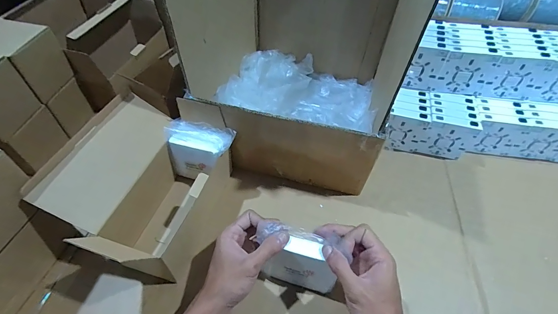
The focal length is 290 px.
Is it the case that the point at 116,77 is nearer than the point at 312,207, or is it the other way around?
the point at 312,207

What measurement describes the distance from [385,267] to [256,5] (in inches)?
20.84

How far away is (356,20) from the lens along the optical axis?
0.59m

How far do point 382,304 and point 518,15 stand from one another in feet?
8.99

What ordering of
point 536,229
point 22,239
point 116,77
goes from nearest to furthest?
point 22,239 < point 536,229 < point 116,77

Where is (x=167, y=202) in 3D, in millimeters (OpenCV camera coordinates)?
(-186, 76, 485)

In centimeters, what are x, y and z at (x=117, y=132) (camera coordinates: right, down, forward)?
(-24.6, -3.7, 43.7)

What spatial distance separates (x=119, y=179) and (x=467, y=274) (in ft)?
1.82

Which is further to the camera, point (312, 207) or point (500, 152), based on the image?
point (500, 152)

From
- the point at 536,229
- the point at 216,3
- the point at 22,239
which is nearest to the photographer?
the point at 22,239

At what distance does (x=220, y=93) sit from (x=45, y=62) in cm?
29.3

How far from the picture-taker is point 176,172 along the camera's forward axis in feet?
1.65

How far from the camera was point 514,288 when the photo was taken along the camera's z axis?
0.43 metres

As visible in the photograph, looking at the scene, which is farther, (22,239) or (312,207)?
(312,207)

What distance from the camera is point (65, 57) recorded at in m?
0.52

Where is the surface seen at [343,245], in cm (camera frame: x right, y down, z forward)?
(7.8, 10.6, 35.7)

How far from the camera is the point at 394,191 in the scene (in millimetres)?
526

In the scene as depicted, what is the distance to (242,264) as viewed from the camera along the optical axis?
339mm

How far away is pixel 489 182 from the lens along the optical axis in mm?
558

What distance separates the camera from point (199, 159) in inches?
18.54

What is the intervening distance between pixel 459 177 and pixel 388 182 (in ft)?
0.46

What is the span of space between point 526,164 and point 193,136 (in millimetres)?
636

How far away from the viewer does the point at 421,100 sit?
0.56m
